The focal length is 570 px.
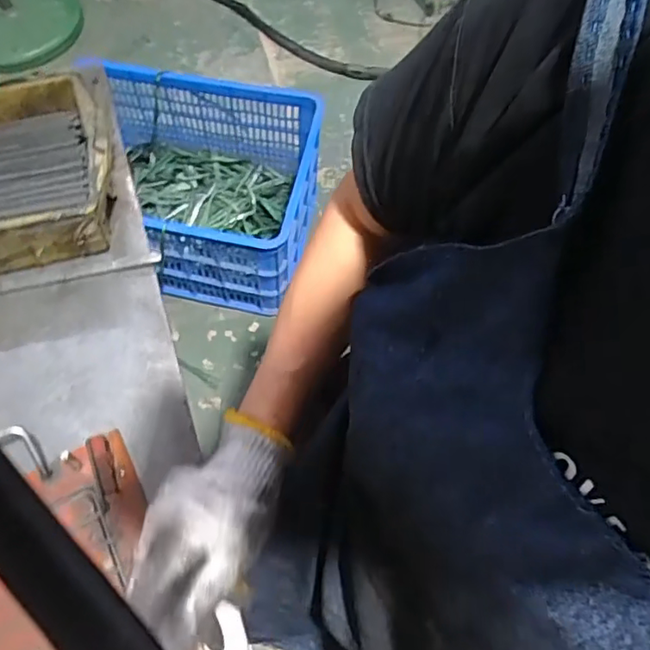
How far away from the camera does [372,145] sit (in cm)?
34.4

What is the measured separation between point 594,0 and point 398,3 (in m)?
1.597

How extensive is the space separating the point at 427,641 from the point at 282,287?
815mm

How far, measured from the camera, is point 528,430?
0.824 ft

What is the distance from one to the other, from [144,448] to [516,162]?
0.350 m

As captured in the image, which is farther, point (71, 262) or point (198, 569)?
point (71, 262)

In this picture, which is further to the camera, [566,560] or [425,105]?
[425,105]

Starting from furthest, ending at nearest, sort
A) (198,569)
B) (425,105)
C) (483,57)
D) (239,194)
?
(239,194)
(198,569)
(425,105)
(483,57)

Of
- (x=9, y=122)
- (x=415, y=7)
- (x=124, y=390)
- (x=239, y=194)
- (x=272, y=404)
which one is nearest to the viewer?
(x=272, y=404)

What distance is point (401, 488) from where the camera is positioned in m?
0.340

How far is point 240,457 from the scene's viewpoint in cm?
38.3

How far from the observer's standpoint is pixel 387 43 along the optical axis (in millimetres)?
1578

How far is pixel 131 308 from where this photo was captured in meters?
0.499

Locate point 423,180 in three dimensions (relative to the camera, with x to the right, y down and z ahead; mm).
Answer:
(51, -77, 298)

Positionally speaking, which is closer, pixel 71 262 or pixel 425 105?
pixel 425 105

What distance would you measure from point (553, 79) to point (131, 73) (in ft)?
3.853

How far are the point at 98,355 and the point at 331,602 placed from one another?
0.304 m

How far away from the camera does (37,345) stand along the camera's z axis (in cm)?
47.6

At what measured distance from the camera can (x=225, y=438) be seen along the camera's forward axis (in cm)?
40.1

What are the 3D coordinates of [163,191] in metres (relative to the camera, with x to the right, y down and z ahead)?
(-0.374, -0.308, 1.256)

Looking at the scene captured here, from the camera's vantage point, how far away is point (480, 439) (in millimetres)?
267

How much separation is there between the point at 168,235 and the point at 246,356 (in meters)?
0.317

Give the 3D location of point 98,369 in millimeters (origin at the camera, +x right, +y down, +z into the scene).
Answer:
(-196, 38, 481)
